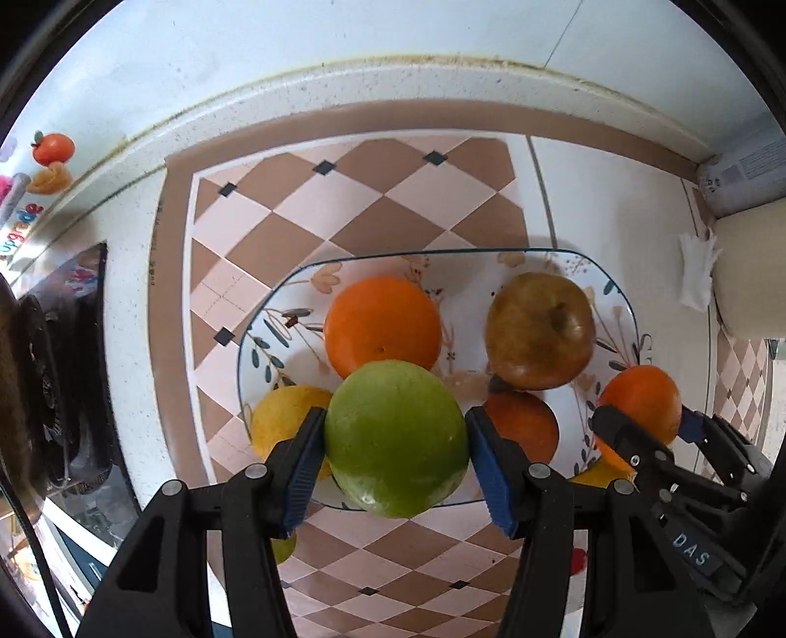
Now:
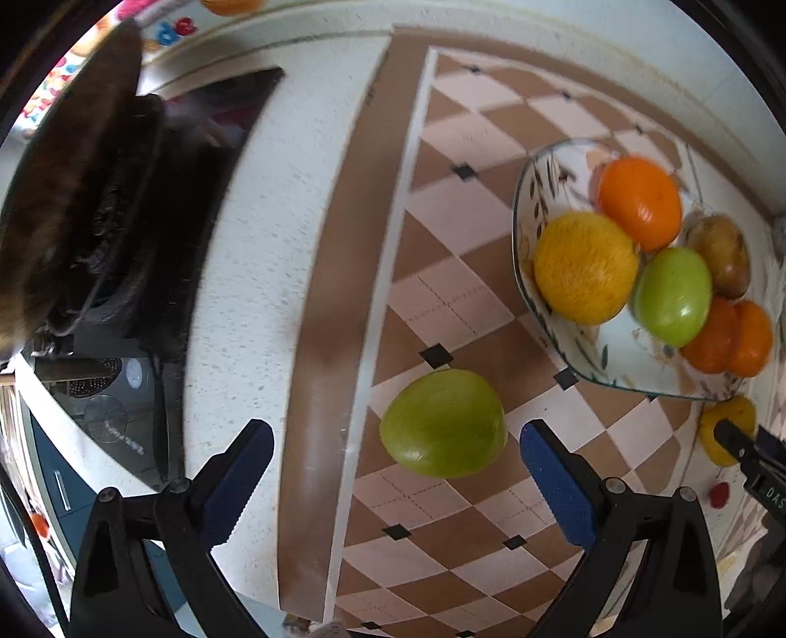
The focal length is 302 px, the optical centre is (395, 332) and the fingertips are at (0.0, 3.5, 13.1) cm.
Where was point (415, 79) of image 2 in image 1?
[182, 233]
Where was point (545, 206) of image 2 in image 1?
[278, 362]
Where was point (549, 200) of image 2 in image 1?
[282, 352]
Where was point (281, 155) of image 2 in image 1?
[122, 344]
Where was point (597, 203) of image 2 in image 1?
[327, 341]
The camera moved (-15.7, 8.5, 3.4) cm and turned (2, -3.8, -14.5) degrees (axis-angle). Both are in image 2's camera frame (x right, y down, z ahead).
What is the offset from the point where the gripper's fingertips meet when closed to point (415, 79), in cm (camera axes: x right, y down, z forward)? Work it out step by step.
Same point in image 1: (182, 233)
Lens distortion: too large to triangulate
Depth ~ 17.8 cm
Right of the camera ~ 1.6 cm
Down from the camera ~ -20.4 cm
Offset = (right, down, depth) - fingertips = (1.6, -20.4, 17.8) - (0.0, 3.5, 13.1) = (1.6, -23.9, 4.7) cm
Between the fingers? no
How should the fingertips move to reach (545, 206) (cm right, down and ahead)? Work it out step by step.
Same point in image 1: (278, 362)
Lens distortion: too large to triangulate
Depth ~ 15.4 cm
Right of the camera ~ 9.0 cm
Down from the camera ~ -7.6 cm
Offset = (right, down, depth) - fingertips = (9.0, -7.6, 15.4) - (0.0, 3.5, 13.1) = (9.0, -11.1, 2.3) cm
Between the fingers? no
